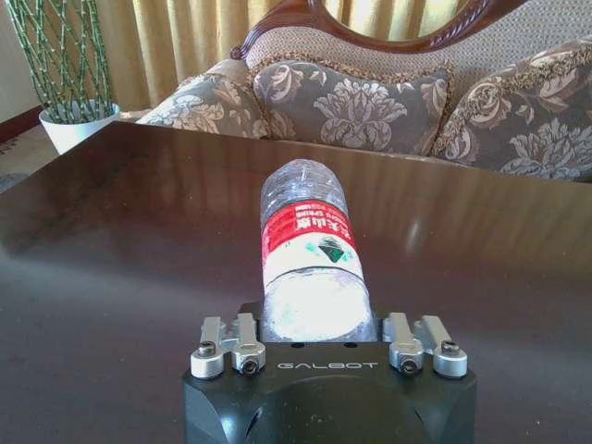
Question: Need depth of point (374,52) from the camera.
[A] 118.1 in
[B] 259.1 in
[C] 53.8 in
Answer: C

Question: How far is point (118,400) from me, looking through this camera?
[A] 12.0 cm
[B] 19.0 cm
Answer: B

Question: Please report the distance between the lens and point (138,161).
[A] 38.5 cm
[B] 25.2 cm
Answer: A

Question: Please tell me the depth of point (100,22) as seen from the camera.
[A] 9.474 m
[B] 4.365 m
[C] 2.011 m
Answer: C

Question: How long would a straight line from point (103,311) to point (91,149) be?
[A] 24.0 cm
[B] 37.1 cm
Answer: A

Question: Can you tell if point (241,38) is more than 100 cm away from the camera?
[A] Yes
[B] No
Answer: A

